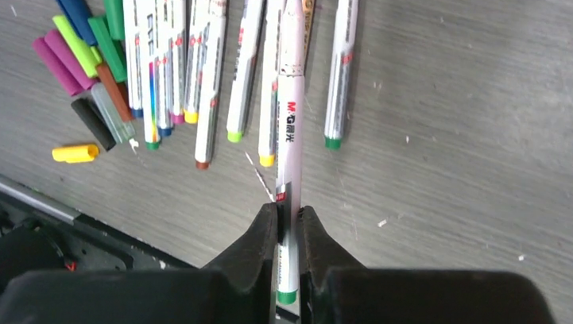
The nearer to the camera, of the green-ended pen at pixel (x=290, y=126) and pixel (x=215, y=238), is the green-ended pen at pixel (x=290, y=126).
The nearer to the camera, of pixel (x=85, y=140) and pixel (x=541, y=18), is pixel (x=541, y=18).
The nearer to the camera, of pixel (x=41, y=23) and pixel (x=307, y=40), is pixel (x=307, y=40).
